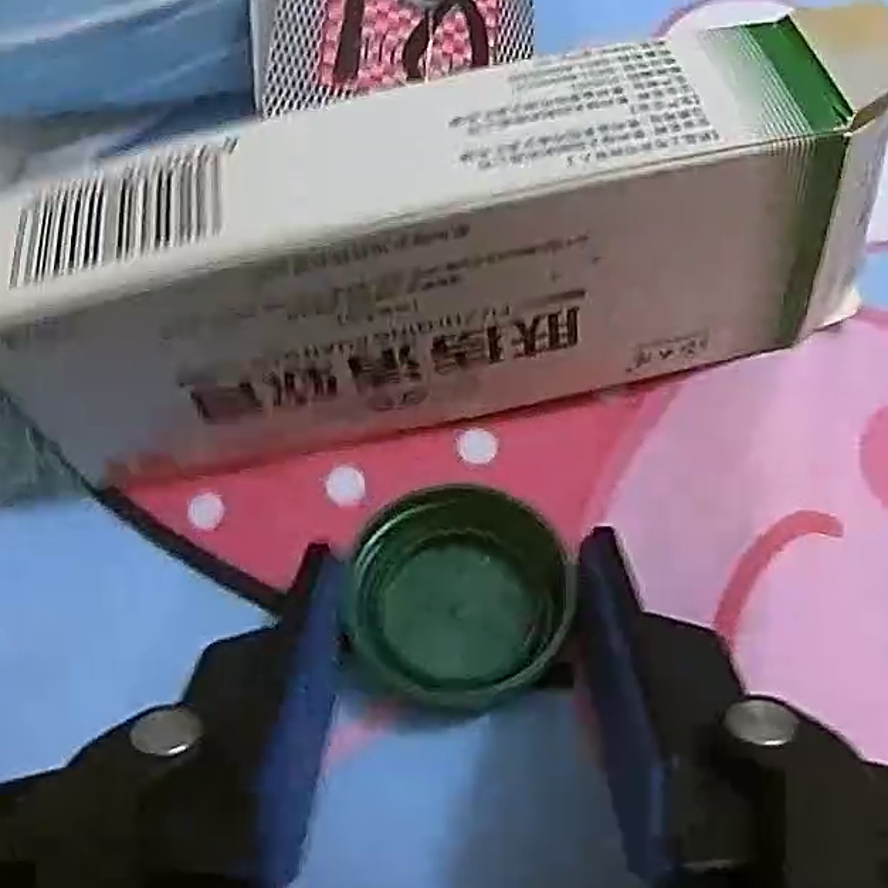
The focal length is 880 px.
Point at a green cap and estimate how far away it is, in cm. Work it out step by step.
Location: (460, 616)
Opposite edges: (458, 484), (458, 714)
Size in pixels = 714 - 484 = 230 px
True size ≈ 3.2 cm
Distance from the camera = focal length · true size / size in pixels = 880 · 3.2 / 230 = 12.2 cm
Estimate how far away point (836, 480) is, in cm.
13.2
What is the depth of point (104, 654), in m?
0.124
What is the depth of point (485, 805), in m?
0.109
